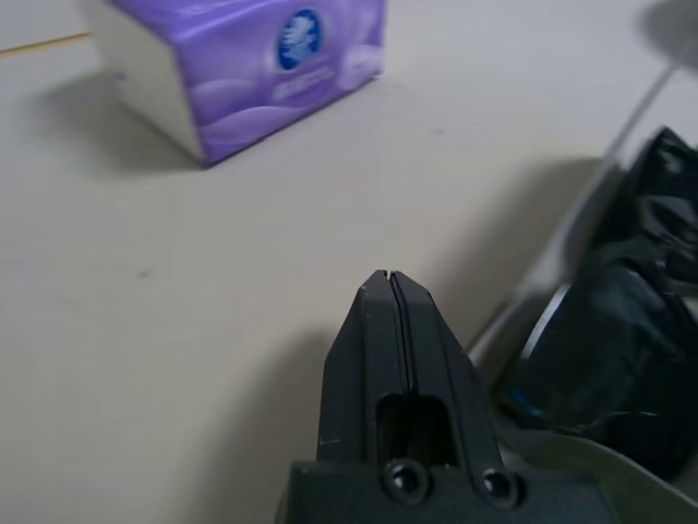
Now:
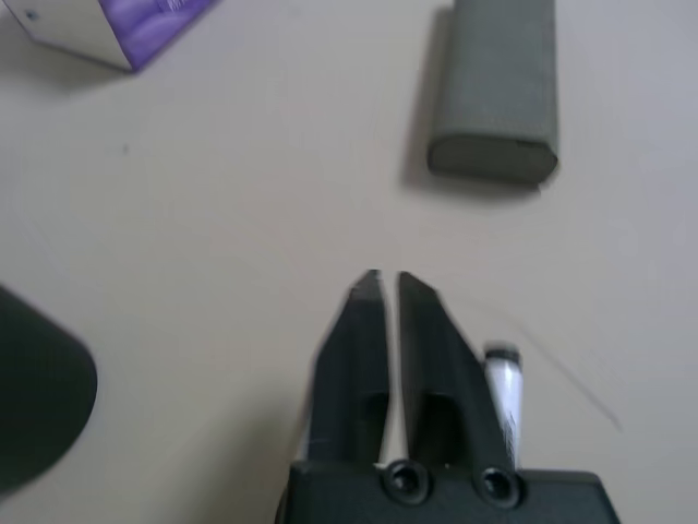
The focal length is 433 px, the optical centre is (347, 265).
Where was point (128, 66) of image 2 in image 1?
[202, 157]
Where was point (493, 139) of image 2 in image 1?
out of view
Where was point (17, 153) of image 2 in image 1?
[30, 234]
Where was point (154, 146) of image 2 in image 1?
[186, 273]
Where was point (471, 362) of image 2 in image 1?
on the gripper
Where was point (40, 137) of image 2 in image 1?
[66, 219]
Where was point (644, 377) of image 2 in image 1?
out of view
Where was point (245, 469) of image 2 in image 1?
out of view
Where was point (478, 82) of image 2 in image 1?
out of view
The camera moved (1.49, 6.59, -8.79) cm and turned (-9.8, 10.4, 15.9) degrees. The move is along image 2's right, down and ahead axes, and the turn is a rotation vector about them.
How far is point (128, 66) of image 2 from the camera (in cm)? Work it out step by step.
Match in image 1: (202, 157)
Lens distortion: small
With the camera's turn undone = (202, 157) rotated by (9.8, -10.4, -15.9) degrees = (58, 124)
Disparity in x = 58 - 128 = -70 px
Pixels from centre = 58 - 347 = -289 px
Depth = (focal length * move right - pixels from centre * move ahead) / disparity = (433 * 1.49 - (-289) * (-8.79)) / (-70) = (645.17 - 2540.31) / (-70) = -1895.14 / (-70) = 27.1 cm
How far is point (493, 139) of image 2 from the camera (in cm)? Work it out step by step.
Match in image 1: out of view, so can't triangulate
Estimated depth ≈ 20.8 cm
